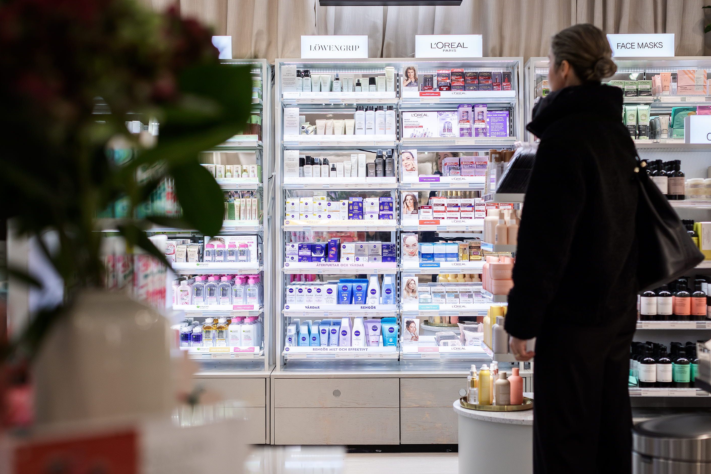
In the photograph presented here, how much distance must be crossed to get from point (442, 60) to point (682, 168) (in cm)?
185

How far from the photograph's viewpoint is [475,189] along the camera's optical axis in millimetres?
4361

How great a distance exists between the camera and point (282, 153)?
14.2 feet

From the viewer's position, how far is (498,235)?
300cm

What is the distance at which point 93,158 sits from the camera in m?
0.66

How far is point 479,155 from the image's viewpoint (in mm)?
4471

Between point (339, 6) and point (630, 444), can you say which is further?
point (339, 6)

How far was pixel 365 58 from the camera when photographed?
13.9ft

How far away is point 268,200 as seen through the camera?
421 cm

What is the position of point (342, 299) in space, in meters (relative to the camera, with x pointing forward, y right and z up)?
(4.35, -0.09, -0.44)

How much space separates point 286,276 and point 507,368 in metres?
1.71

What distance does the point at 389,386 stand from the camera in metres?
4.02

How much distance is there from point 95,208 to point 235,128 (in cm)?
16

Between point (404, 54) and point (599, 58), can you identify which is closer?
point (599, 58)

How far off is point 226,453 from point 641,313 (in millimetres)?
3560

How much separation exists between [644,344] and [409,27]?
109 inches

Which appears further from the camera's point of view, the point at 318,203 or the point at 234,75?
the point at 318,203

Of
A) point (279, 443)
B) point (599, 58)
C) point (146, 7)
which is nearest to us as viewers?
point (146, 7)

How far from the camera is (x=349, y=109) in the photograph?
453 cm

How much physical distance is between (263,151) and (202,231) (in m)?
3.56

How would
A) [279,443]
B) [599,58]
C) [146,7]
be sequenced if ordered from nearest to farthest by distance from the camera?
[146,7] → [599,58] → [279,443]

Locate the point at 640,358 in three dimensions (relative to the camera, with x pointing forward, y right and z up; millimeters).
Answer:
(3703, 1709, -729)

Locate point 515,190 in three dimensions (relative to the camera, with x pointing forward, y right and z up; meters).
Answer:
(2.88, 0.75, 0.22)
